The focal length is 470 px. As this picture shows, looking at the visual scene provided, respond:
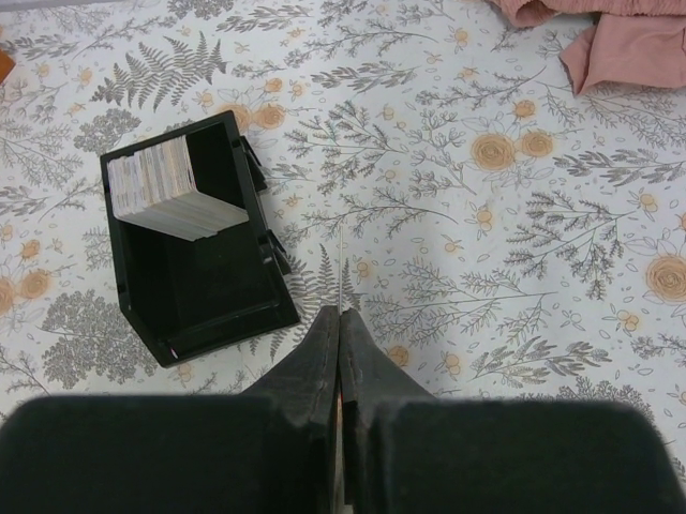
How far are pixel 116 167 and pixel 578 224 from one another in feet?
1.28

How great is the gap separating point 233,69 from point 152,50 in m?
0.10

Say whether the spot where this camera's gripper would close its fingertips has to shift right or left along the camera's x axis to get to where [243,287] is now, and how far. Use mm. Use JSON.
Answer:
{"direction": "left", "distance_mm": 87}

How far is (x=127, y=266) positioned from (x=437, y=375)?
25.7cm

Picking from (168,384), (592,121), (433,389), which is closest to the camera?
(433,389)

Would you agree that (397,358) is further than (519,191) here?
No

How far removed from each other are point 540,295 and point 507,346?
0.05 meters

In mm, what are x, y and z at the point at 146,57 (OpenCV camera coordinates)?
(-221, -224, 518)

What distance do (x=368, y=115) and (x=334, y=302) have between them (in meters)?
0.19

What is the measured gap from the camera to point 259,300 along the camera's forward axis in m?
0.41

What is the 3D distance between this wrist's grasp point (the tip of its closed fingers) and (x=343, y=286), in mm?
256

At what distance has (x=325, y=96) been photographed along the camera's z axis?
18.53 inches

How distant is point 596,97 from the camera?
433mm

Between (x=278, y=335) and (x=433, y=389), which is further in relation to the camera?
(x=278, y=335)

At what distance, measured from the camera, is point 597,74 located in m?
0.41

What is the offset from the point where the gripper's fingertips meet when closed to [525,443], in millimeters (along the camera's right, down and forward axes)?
(13, -7, -118)

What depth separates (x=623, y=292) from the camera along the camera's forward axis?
1.226 ft

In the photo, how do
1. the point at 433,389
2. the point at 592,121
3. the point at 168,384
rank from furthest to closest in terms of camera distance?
the point at 592,121
the point at 168,384
the point at 433,389

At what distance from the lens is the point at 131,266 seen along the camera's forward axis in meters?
0.36

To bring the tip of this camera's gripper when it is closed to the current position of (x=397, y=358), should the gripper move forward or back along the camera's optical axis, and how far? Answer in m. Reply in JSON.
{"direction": "forward", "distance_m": 0.231}

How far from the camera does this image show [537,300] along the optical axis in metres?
0.38

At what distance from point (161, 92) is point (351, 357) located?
1.603 ft

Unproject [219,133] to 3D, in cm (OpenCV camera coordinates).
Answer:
(-10.3, -10.3, 38.5)

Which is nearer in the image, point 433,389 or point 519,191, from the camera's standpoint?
point 433,389

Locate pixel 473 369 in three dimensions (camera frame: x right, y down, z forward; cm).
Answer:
(10.4, 9.1, 36.9)

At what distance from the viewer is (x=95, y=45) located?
534 mm

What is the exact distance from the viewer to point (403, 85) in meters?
0.46
